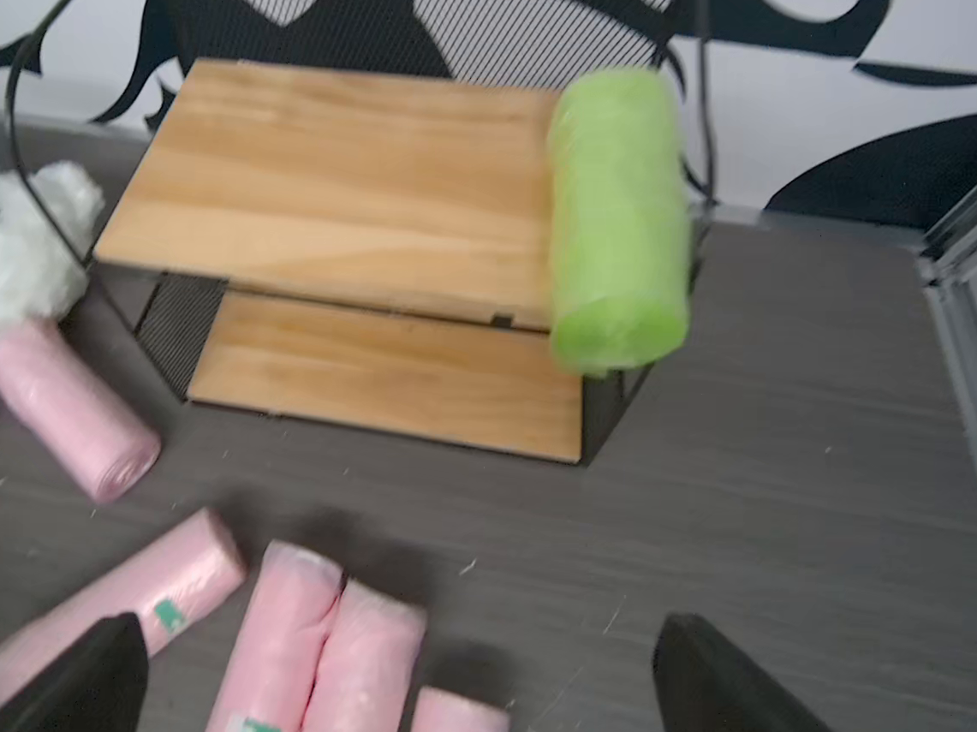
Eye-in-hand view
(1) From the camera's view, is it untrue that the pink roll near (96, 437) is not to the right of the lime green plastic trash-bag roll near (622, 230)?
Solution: no
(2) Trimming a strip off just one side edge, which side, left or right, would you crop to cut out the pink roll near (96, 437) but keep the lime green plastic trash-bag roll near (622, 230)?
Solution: left
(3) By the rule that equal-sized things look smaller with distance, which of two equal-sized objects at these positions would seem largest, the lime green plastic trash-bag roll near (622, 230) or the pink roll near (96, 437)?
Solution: the lime green plastic trash-bag roll
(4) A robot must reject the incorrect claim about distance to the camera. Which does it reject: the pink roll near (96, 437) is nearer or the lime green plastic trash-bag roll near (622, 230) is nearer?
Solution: the pink roll is nearer
